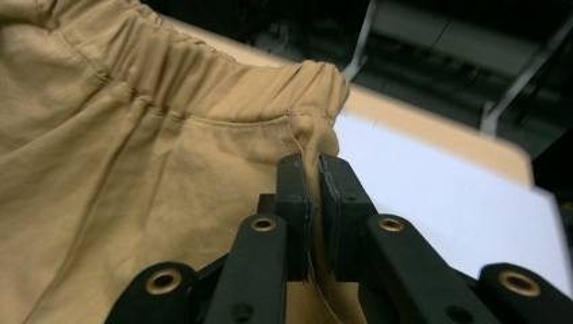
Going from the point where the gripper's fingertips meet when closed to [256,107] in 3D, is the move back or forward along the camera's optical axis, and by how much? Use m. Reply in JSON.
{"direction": "forward", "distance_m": 0.042}

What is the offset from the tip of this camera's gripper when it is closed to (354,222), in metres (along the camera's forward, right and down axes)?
(-0.035, 0.009, 0.009)

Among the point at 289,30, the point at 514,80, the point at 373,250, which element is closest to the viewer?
the point at 373,250

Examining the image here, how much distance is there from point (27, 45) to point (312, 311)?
20.4cm

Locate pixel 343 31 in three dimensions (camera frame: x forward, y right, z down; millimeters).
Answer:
(1933, 382, -859)

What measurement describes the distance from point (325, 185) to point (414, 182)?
23.8cm

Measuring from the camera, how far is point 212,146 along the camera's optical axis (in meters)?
0.16

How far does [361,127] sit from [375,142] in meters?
0.03

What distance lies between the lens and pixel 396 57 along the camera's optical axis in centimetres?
176.5

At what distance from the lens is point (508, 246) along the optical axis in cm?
26.2

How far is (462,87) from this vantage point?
5.348 ft

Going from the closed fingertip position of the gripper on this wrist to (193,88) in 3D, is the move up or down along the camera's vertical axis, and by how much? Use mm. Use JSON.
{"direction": "up", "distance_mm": 52}

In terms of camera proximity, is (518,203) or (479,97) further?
(479,97)

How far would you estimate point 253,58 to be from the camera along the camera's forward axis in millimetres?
455

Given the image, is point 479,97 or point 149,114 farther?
point 479,97

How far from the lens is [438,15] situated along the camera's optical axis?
1.29m

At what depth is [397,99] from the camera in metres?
1.48

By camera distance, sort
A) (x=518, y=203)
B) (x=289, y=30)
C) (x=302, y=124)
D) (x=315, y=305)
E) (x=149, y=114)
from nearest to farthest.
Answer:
(x=315, y=305), (x=302, y=124), (x=149, y=114), (x=518, y=203), (x=289, y=30)

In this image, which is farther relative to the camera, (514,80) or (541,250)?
(514,80)

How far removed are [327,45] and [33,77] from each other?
1798 mm

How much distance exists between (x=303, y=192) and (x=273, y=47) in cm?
174.8

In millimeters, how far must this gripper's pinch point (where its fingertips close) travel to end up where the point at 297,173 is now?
20

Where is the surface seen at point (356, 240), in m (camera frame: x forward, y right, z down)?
(0.078, 0.019, 0.021)

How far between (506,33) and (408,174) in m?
1.33

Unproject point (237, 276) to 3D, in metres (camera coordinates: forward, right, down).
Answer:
(0.055, -0.009, 0.021)

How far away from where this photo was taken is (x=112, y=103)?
18.3 cm

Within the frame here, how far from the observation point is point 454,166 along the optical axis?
0.32 meters
